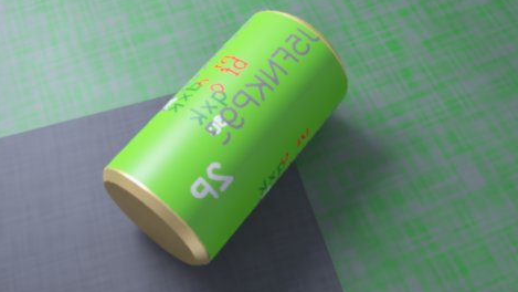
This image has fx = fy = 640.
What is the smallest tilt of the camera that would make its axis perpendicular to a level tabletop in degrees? 27
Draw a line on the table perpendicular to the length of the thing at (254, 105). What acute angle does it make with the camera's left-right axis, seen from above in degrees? 36
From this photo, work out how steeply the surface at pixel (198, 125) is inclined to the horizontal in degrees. 4
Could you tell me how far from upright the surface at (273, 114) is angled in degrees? 54
